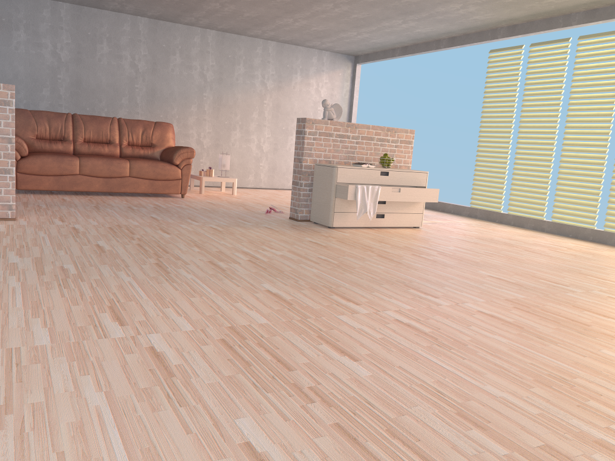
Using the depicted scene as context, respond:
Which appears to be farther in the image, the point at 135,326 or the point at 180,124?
the point at 180,124

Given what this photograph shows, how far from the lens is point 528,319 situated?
2649 millimetres

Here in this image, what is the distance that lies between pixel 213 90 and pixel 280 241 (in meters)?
5.07

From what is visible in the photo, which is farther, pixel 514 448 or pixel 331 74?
pixel 331 74

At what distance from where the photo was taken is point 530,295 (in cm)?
315

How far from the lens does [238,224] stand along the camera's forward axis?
502 centimetres

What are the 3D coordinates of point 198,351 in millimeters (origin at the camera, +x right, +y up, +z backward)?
(-393, -435, -1929)

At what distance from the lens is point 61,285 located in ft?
8.55

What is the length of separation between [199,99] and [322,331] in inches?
274

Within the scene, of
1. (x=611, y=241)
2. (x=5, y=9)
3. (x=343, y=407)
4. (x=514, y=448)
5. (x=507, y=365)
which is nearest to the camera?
(x=514, y=448)

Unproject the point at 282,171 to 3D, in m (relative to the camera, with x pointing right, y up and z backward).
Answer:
(-0.43, 1.03, -9.41)

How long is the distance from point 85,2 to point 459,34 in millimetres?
5117

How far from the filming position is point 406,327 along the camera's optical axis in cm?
238

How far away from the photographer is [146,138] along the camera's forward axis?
719 centimetres

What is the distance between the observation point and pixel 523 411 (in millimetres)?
1659

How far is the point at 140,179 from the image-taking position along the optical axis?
21.5 ft

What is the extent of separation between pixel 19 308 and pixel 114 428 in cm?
112

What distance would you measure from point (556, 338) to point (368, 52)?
304 inches

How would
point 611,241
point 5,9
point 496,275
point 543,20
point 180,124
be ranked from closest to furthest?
point 496,275
point 611,241
point 543,20
point 5,9
point 180,124

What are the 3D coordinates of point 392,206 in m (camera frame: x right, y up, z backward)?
(0.87, 0.24, -5.52)

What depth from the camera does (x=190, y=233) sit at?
4.34 metres

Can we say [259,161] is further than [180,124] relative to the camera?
Yes

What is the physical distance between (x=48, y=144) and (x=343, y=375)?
19.6 ft
